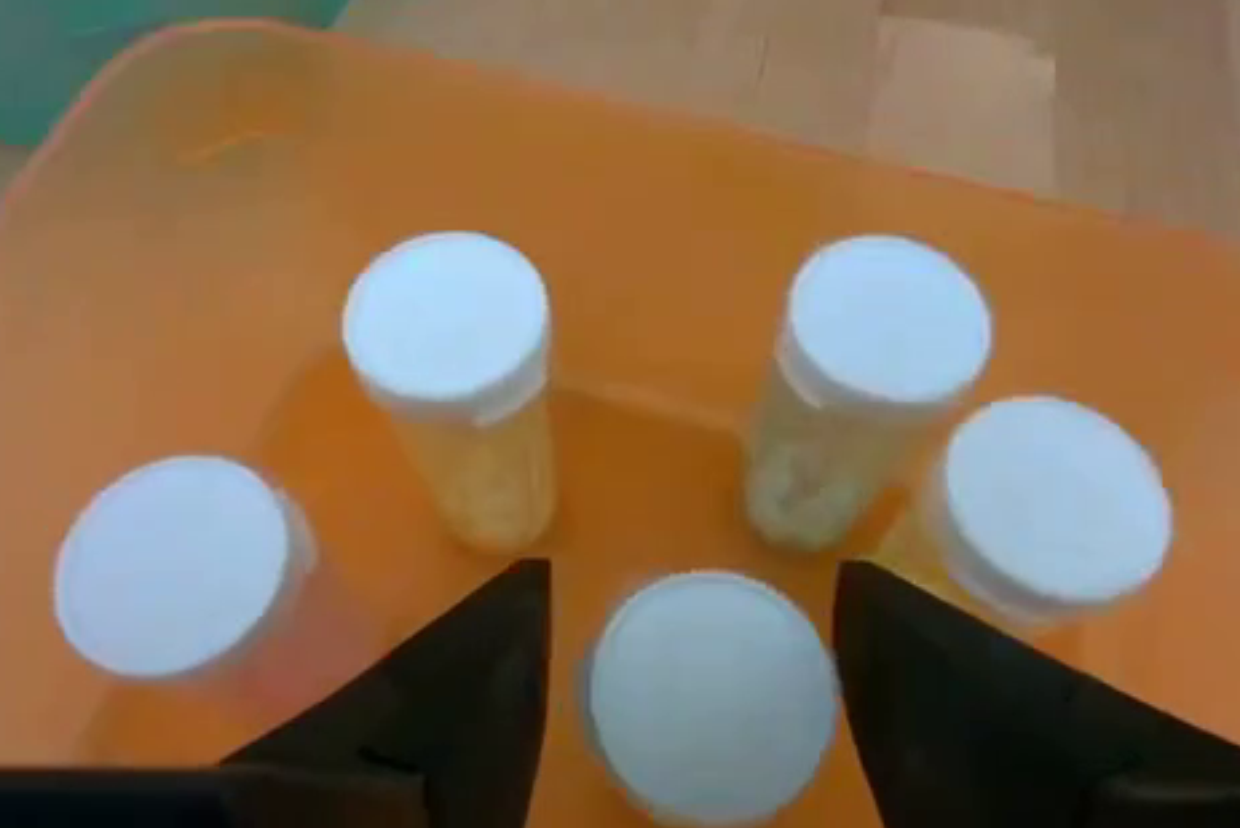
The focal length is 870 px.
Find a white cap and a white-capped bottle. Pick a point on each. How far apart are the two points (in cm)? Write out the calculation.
White cap: at (708, 687), depth ≈ 9.1 cm
White-capped bottle: at (1029, 537), depth ≈ 9.8 cm
Difference in the image plane ≈ 4.0 cm
Depth difference = 9.8 − 9.1 = 0.7 cm
Distance = √(difference in the image plane² + depth difference²) = √(4.0² + 0.7²) = 4.1 cm
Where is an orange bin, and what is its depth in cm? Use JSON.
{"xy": [113, 344], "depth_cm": 17.8}
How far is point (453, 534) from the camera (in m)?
0.160
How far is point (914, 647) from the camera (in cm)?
8.4
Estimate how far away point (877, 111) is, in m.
0.224
